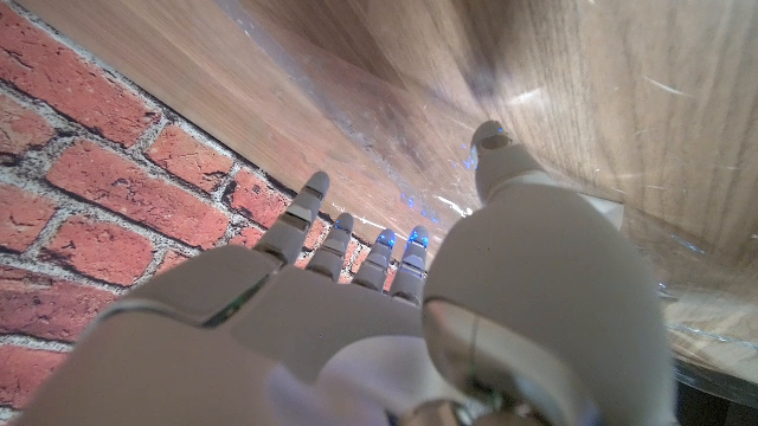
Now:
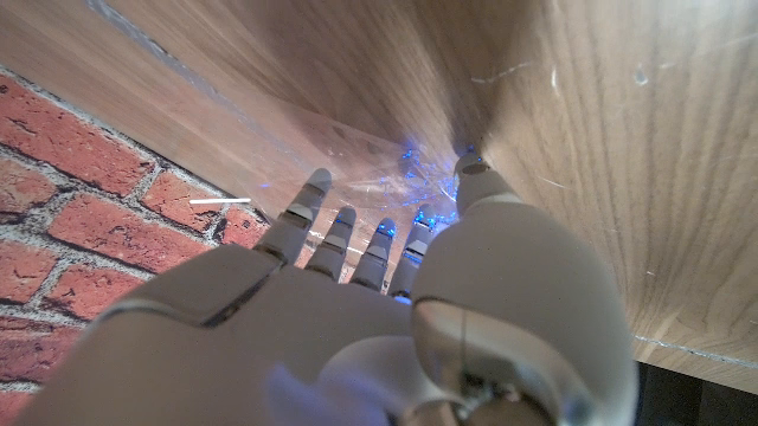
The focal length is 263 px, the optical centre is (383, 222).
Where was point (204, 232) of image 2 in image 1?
[212, 193]
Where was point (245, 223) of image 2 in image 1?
[256, 188]
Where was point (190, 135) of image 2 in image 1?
[194, 69]
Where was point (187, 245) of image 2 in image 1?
[194, 206]
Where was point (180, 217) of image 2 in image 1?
[187, 175]
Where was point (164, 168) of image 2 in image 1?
[170, 120]
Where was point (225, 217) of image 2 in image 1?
[235, 179]
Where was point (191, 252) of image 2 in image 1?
[198, 214]
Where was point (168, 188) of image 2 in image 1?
[175, 143]
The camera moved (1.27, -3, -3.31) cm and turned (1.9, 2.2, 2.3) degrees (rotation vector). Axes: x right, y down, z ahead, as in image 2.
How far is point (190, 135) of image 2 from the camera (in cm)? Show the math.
Same point in image 1: (194, 69)
Lens distortion: small, but non-square pixels can throw off triangulation
Estimated depth ≈ 26.3 cm
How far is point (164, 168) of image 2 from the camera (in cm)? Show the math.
Same point in image 1: (170, 120)
Lens distortion: small, but non-square pixels can throw off triangulation
Estimated depth ≈ 37.0 cm
